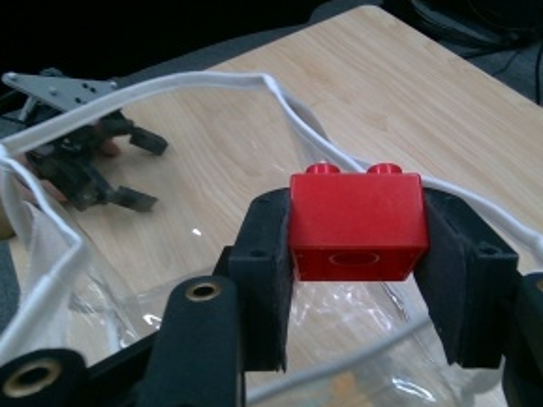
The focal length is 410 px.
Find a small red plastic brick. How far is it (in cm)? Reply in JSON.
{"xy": [356, 214], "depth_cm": 9.7}
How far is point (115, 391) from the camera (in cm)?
6.1
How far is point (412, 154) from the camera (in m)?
0.467
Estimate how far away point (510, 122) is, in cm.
49.3
